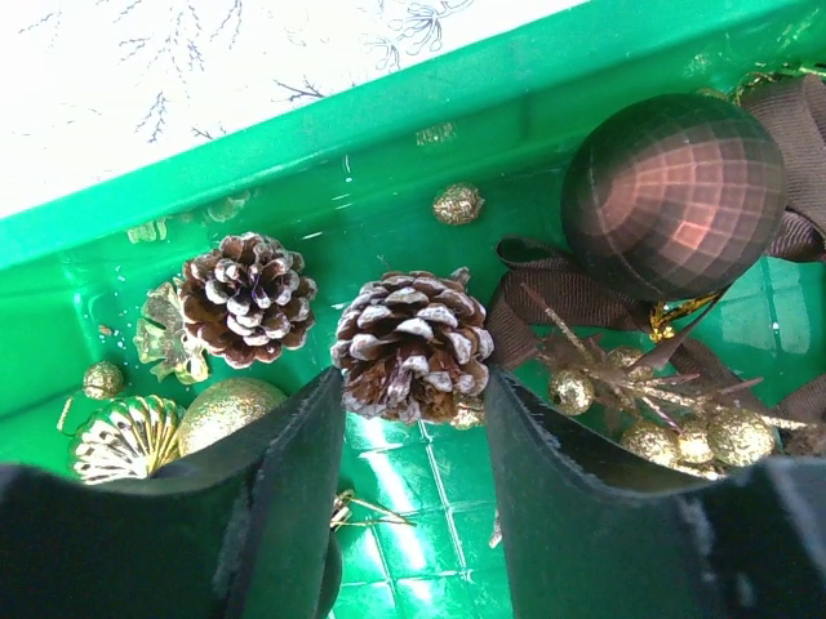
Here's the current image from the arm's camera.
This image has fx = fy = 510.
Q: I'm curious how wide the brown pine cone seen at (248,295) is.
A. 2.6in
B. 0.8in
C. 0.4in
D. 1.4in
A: D
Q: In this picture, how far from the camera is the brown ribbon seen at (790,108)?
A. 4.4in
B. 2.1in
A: A
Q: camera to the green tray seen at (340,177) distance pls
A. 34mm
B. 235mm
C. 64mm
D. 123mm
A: D
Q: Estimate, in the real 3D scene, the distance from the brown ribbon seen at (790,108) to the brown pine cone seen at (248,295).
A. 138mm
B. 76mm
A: A
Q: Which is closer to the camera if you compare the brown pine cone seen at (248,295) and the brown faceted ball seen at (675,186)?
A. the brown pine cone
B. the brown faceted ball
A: B
